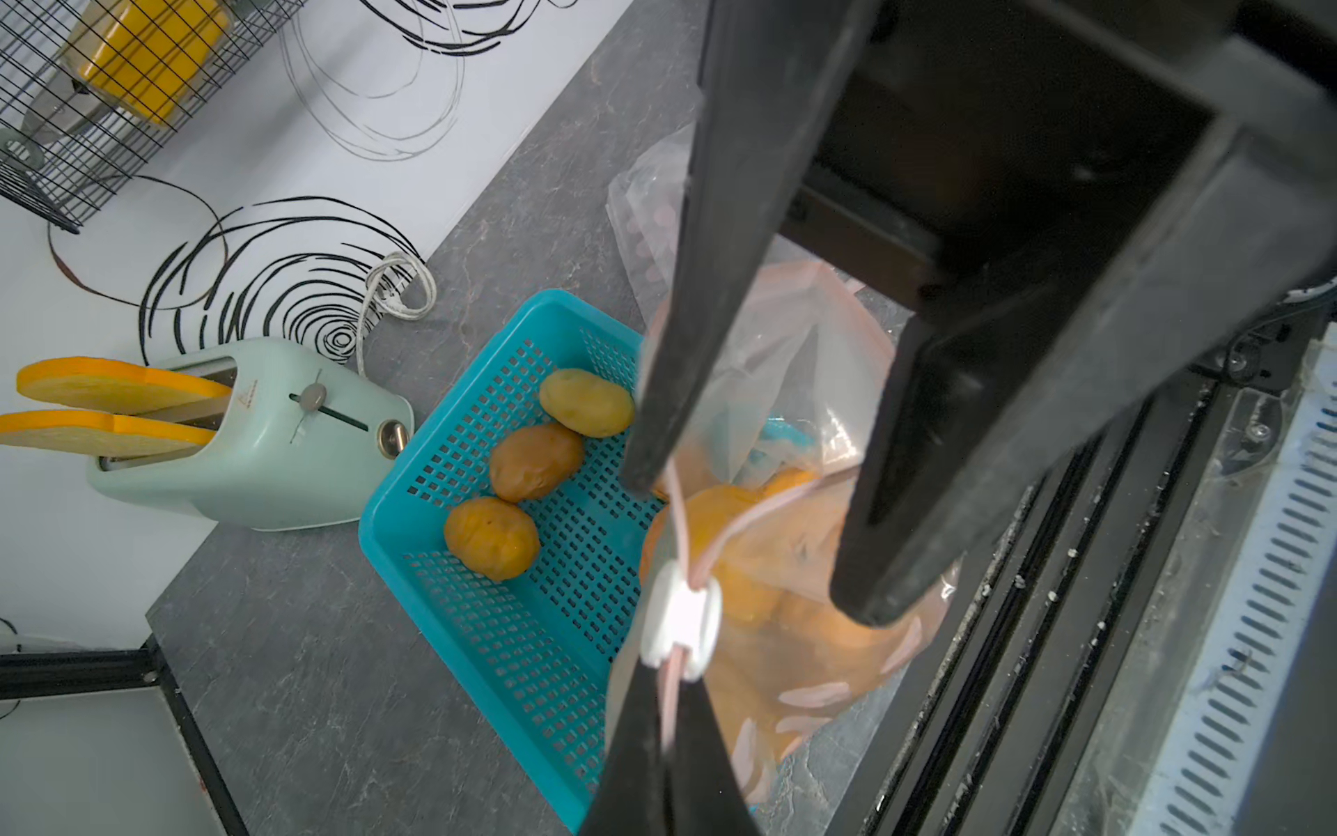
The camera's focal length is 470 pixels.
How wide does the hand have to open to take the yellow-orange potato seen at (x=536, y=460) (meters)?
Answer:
approximately 0.084 m
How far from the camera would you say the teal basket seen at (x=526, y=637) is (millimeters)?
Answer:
approximately 387 mm
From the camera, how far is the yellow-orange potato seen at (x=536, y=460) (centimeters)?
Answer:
approximately 42.0 cm
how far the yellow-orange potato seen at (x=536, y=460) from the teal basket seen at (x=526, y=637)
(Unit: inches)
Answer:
approximately 5.4 in
